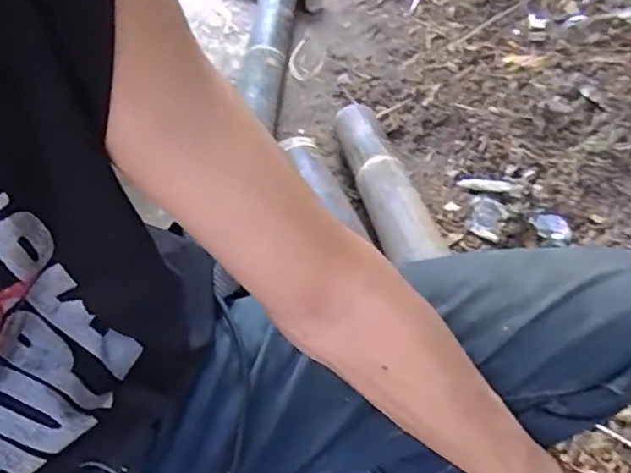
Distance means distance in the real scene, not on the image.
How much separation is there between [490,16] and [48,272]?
1.14 m

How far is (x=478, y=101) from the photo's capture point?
1.04 m

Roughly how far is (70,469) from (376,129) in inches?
29.92

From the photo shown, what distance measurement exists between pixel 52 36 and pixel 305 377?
33.2 centimetres

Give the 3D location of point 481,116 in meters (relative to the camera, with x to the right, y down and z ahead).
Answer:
(0.295, -0.214, 1.023)

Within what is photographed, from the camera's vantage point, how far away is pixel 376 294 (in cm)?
36.6

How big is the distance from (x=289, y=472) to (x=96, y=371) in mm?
176

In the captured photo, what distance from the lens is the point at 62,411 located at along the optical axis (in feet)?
1.22

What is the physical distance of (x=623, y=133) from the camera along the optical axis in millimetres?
889

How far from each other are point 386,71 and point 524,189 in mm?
452

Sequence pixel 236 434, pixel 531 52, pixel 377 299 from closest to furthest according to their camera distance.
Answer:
pixel 377 299 < pixel 236 434 < pixel 531 52

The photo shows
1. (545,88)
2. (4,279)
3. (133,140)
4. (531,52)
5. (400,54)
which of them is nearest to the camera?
(133,140)

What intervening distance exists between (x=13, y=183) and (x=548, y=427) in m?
0.45

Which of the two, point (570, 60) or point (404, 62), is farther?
point (404, 62)

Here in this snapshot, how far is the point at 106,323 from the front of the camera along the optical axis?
0.40 metres

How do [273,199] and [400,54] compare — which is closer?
[273,199]

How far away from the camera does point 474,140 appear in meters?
1.00

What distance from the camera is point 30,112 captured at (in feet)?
0.78

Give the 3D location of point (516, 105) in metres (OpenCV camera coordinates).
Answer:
(0.352, -0.230, 1.006)

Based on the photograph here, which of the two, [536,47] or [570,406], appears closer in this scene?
[570,406]

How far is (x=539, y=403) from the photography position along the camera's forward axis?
1.612ft

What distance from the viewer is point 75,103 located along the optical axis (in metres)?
0.24

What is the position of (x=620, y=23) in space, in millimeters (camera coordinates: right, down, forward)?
(556, -388, 1038)
